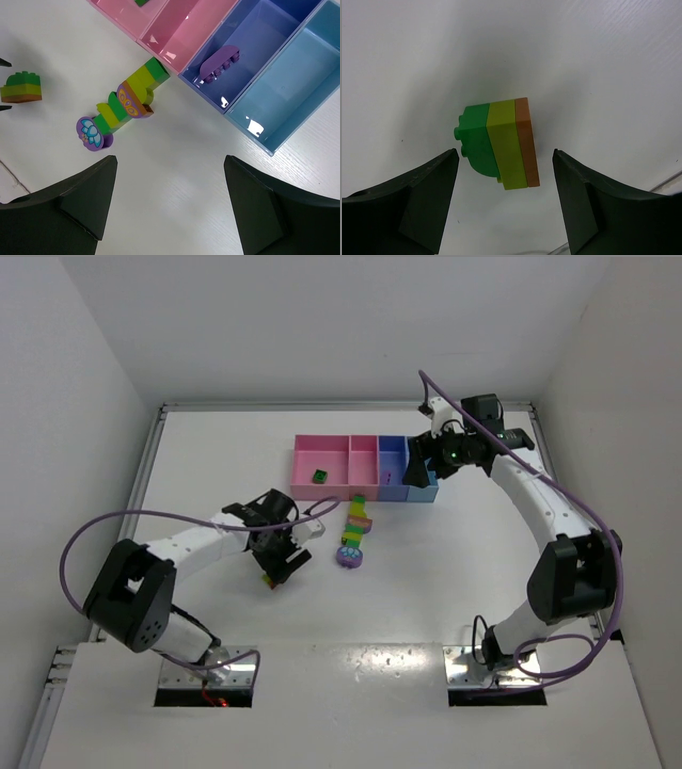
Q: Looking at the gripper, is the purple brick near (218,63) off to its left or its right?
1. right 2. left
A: 1
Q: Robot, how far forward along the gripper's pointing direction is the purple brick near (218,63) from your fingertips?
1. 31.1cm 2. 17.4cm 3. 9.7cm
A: 2
